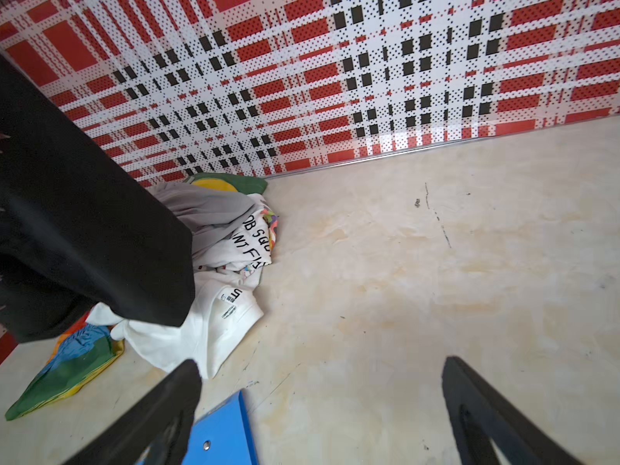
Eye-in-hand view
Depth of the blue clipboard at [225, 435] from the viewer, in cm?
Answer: 27.9 centimeters
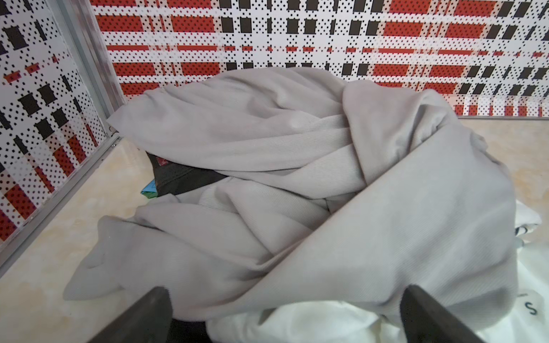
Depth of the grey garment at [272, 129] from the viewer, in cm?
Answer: 19.8 centimeters
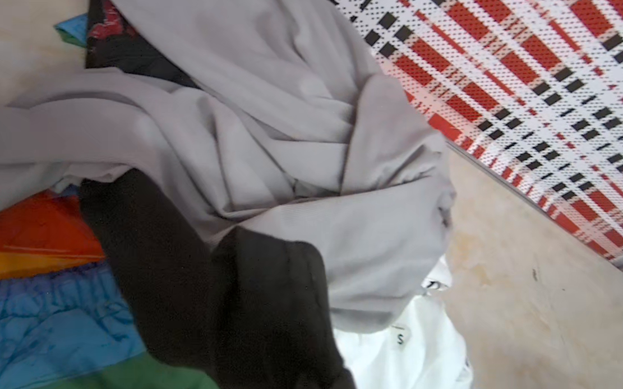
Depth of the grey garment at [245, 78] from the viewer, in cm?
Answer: 25.6 centimeters
